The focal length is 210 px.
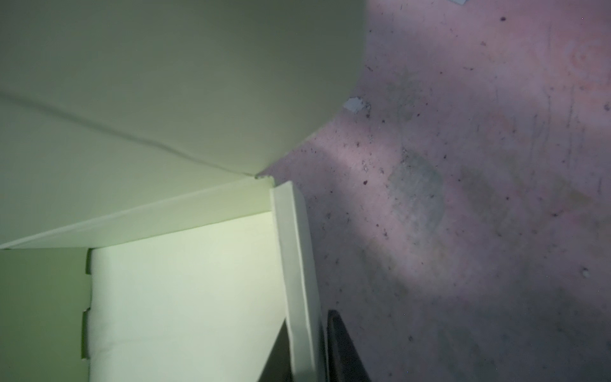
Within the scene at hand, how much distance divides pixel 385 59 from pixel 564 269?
14.8cm

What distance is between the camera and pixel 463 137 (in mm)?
128

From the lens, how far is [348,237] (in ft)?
0.41

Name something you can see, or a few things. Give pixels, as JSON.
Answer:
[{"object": "side wall", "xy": [294, 265]}]

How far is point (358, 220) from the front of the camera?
126mm

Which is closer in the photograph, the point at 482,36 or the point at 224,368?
the point at 224,368

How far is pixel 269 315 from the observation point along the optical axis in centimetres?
11.8

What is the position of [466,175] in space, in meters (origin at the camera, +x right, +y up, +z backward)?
(0.090, 0.013, -0.124)

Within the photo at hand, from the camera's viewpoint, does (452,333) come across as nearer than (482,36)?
Yes

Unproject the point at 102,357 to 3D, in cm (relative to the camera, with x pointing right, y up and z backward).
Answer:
(-12.5, -8.8, -12.9)

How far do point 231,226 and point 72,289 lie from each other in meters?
0.10

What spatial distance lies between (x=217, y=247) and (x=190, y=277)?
23mm

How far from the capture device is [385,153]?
0.13 metres

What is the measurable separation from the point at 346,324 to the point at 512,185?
118 mm

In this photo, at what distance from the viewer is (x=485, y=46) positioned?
0.14m

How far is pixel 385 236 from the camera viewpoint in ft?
0.40

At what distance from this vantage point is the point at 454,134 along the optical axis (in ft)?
0.42

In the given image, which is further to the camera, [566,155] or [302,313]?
[566,155]
